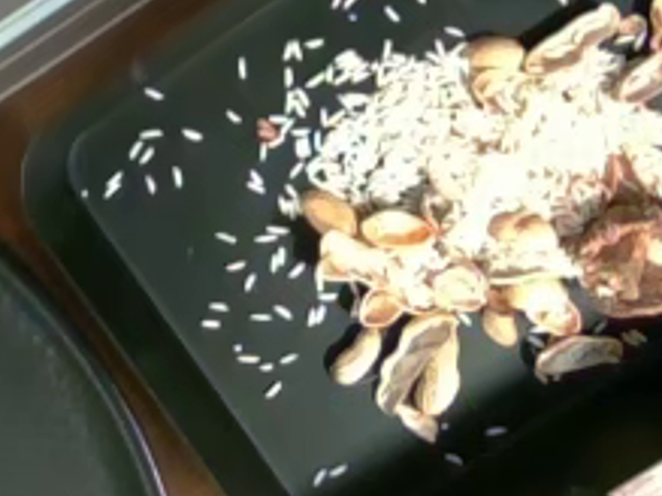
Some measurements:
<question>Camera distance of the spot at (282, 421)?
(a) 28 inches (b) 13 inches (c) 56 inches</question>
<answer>b</answer>
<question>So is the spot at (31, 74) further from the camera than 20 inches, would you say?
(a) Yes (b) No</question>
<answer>b</answer>
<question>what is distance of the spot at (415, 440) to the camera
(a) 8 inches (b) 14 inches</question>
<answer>b</answer>
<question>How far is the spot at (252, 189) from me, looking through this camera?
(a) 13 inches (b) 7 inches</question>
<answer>a</answer>
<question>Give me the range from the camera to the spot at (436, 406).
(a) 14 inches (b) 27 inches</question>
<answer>a</answer>
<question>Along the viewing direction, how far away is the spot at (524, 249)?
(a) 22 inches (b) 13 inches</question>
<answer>b</answer>
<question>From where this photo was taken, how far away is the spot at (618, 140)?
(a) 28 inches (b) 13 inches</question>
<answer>b</answer>
